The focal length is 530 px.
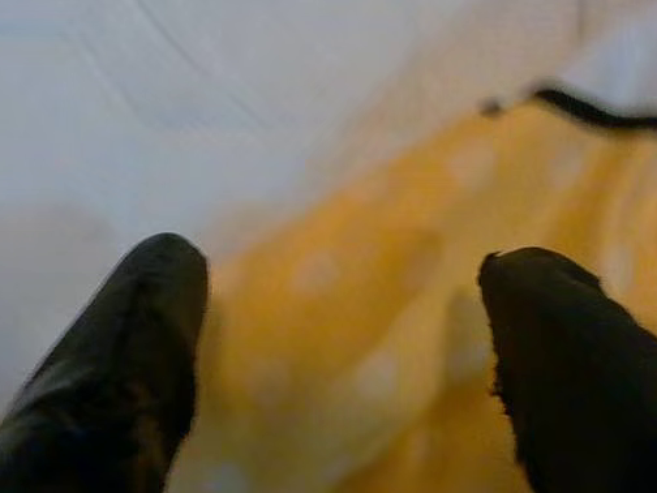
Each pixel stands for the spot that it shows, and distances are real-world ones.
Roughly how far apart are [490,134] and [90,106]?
0.401 feet

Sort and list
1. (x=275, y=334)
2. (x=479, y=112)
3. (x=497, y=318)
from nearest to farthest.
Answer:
(x=497, y=318) < (x=275, y=334) < (x=479, y=112)

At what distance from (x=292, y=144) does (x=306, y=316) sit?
6.0 cm

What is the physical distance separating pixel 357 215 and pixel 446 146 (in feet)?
0.130

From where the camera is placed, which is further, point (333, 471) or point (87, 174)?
point (87, 174)

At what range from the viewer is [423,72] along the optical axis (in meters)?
0.178

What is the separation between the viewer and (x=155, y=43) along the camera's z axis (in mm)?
161

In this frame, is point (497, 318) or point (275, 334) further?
point (275, 334)

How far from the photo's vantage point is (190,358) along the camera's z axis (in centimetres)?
8.0

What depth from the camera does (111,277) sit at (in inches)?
3.24

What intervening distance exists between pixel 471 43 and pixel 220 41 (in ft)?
0.287

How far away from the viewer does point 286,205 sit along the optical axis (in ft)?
0.501

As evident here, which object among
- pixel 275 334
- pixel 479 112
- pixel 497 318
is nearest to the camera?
pixel 497 318

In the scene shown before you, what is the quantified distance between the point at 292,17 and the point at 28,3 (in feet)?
0.271

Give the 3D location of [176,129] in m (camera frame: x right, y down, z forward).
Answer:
(-0.046, -0.035, 0.156)

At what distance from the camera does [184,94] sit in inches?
6.25

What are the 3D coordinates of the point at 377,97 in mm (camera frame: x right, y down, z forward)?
(16, -49, 171)

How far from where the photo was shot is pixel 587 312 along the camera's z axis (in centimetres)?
7.6

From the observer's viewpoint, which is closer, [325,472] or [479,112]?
[325,472]

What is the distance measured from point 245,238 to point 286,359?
4.0 centimetres

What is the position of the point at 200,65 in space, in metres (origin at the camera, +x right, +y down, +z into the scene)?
(-0.040, -0.057, 0.162)

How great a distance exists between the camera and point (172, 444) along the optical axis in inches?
2.89

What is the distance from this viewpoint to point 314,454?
0.118 meters
